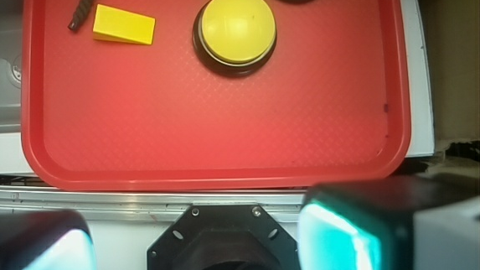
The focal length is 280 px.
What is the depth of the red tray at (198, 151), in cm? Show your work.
True span ~ 40.7 cm
Edge pixels: (23, 57), (405, 57)
Span in pixels = 405 - 23 = 382 px
Distance = focal length * true span / span in pixels = 280 * 40.7 / 382 = 29.8 cm
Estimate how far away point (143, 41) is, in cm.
28.7
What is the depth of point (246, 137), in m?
0.288
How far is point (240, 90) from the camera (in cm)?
29.1
